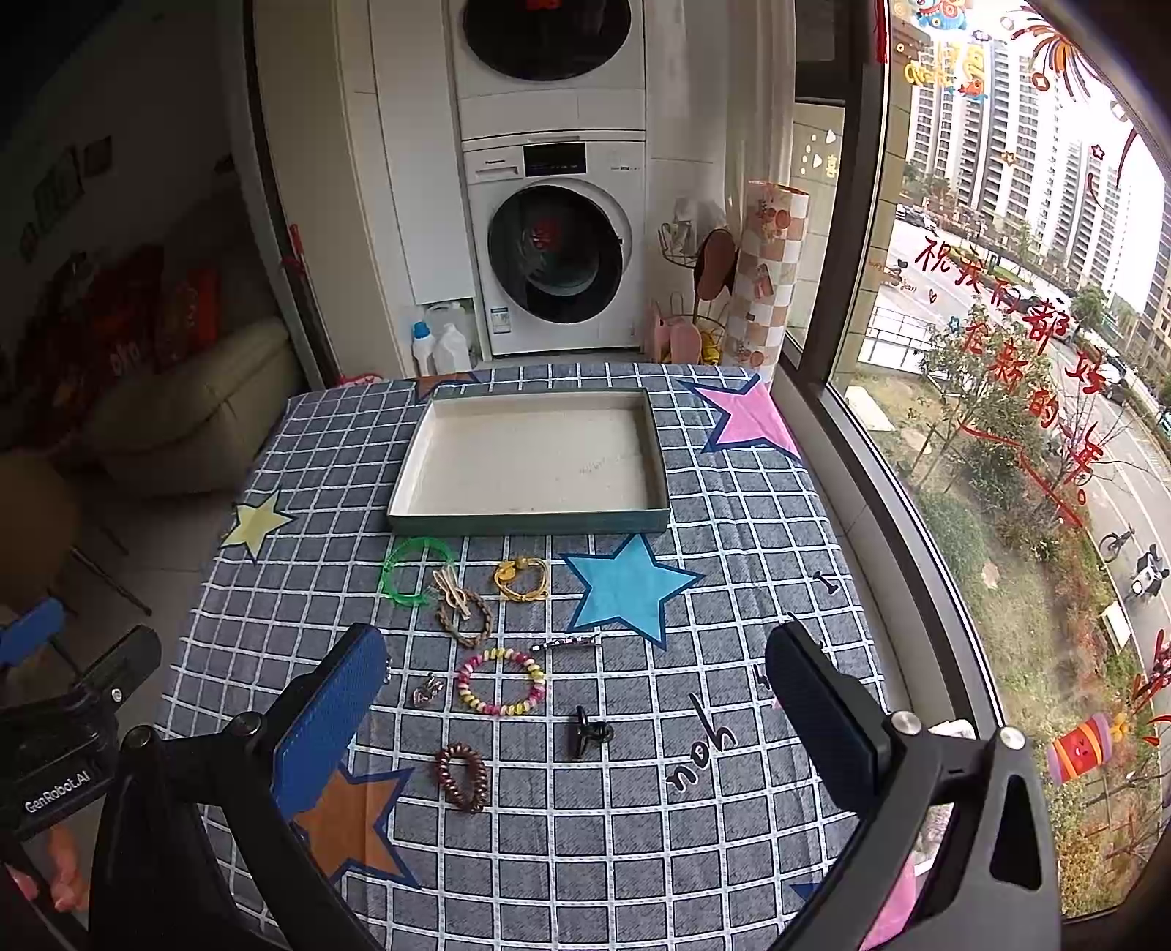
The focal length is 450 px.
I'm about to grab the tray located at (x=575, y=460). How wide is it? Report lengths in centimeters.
I'd put it at 30.5 cm.
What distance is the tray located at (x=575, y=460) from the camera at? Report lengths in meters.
Looks like 0.525 m.
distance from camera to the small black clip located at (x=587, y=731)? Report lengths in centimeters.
Its depth is about 31.7 cm.
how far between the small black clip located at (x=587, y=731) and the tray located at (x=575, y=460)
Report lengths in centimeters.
It's about 30.7 cm.
